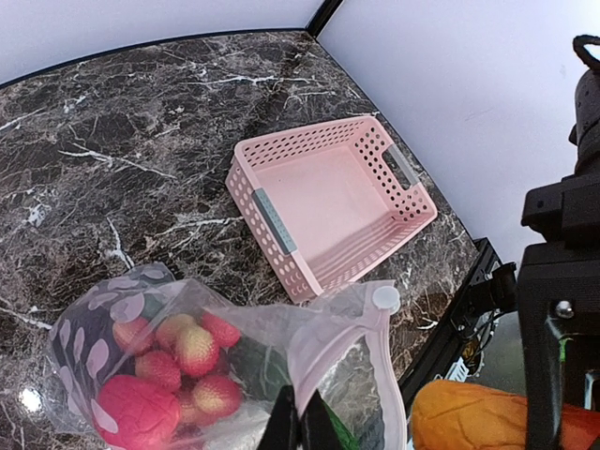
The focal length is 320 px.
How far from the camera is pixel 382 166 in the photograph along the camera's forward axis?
55.0 cm

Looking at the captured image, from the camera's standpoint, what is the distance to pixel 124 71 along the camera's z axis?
1.427 ft

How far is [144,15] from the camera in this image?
0.44 metres

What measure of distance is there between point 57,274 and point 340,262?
37.8 centimetres

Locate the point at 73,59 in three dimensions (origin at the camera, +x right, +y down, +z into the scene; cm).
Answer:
(-37.6, -28.7, 41.2)

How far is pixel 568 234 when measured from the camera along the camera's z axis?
75 millimetres

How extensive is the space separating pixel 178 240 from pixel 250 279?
103 millimetres

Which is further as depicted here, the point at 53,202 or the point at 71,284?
the point at 53,202

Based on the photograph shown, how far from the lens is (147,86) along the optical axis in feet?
1.46

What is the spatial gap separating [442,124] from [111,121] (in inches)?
27.11

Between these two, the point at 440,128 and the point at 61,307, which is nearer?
the point at 61,307

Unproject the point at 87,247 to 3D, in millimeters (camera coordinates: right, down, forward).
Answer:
(-236, 25, 319)

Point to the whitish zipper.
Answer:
(382,305)

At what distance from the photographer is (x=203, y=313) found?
0.902ft

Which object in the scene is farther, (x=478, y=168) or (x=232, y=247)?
(x=478, y=168)

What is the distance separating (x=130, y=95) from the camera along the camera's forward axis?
0.42 metres

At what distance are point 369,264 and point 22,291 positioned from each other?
41.6cm

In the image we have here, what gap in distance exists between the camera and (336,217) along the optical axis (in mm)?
502
